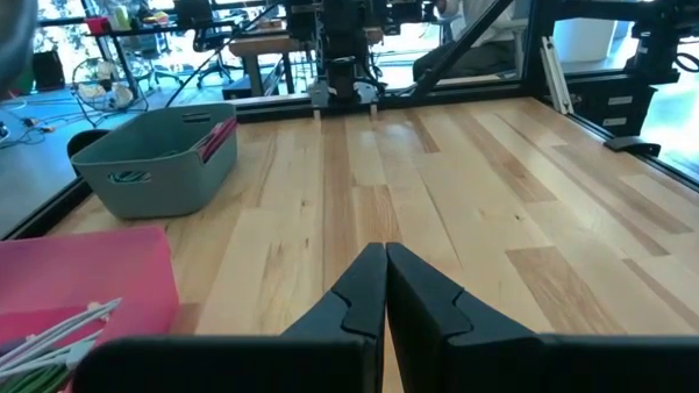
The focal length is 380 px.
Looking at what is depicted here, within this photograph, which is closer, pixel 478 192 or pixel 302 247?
pixel 302 247

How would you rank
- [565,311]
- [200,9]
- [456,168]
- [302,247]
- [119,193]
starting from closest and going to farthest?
[565,311] → [302,247] → [119,193] → [456,168] → [200,9]

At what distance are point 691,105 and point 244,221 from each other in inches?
145.12

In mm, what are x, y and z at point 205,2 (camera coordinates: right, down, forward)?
(-1376, -1850, 3578)

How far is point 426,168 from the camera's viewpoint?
49.4 centimetres

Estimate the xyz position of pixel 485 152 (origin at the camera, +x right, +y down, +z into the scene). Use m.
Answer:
(0.188, -0.060, 0.518)

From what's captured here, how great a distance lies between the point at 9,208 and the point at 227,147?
2.775 m

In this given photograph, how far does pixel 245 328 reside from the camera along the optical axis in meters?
0.286

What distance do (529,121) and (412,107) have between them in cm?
21.1

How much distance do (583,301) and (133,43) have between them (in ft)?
15.648

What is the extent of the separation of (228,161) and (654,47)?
78.5 centimetres

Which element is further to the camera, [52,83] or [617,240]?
[52,83]

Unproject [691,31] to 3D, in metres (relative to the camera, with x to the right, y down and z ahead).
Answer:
(0.614, -0.296, 0.667)

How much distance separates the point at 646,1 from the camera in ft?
2.190

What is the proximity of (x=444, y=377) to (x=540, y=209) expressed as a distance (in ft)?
1.235

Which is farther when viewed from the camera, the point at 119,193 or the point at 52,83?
the point at 52,83

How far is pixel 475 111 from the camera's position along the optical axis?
67.2 cm

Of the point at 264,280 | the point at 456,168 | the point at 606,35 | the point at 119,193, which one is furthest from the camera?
the point at 606,35

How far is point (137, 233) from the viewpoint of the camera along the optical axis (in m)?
0.297

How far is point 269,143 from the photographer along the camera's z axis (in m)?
0.620

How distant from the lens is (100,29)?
374.0 cm

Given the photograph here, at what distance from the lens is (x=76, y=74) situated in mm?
4039

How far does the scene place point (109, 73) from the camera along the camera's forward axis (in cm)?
399.0
